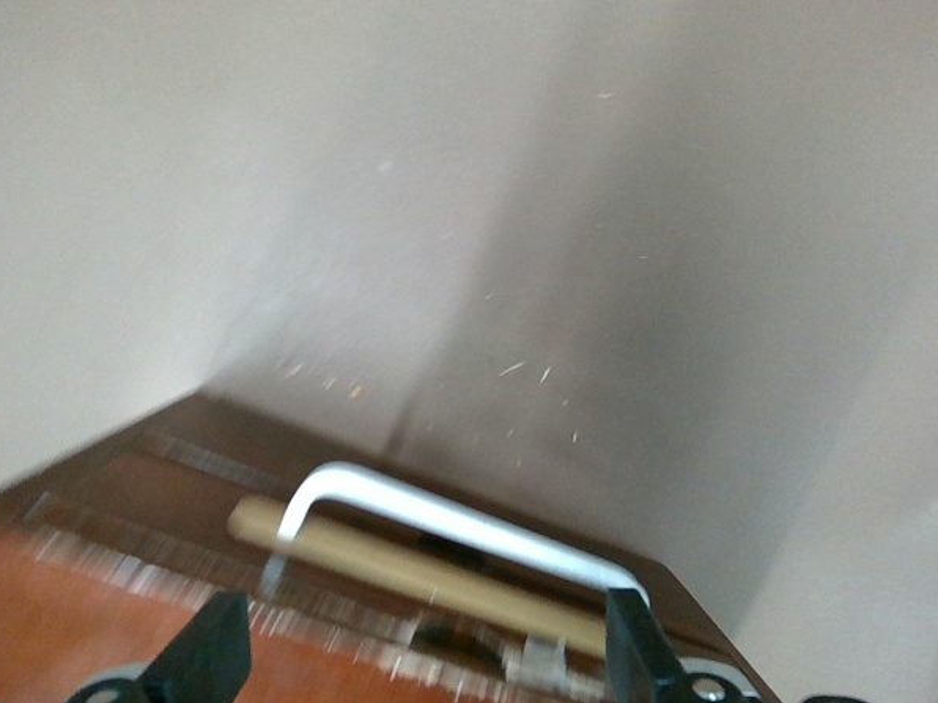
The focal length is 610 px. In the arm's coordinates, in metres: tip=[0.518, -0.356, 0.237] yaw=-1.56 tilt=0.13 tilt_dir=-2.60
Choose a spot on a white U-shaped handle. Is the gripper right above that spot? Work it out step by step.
White U-shaped handle: at (356, 486)
Going straight down, the gripper lands at: (425, 499)
Gap right in the picture ≈ -0.028 m
Gap up in the picture ≈ 0.007 m
Picture right, in the arm's axes = (cos(yaw), sin(yaw)) = (cos(-1.56), sin(-1.56)) = (0.011, -1.000)
Picture up, in the arm's axes = (-sin(yaw), cos(yaw)) = (1.000, 0.011)
Move = gap right * picture right + gap up * picture up = -0.028 * (0.011, -1.000) + 0.007 * (1.000, 0.011) = (0.007, 0.028) m
Goal = tip + move = (0.518, -0.356) + (0.007, 0.028) = (0.525, -0.328) m
Distance to move = sqrt(0.007^2 + 0.028^2) = 0.029 m
Lined up (within 0.02 m)? 0.029 >= 0.02, so no
